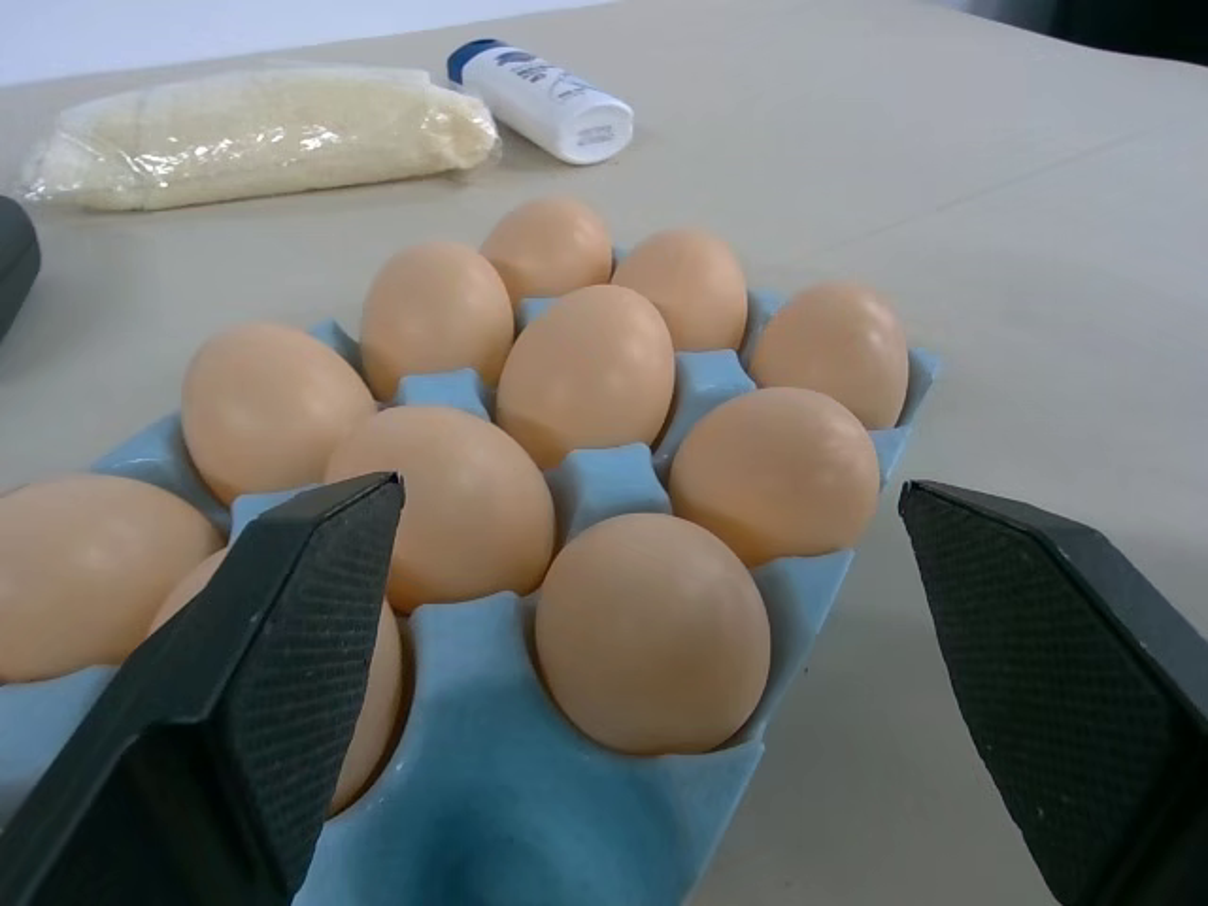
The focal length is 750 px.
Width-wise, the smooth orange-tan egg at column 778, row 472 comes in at 4 centimeters.
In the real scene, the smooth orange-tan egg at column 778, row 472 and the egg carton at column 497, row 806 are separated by 8 centimeters, point to point.
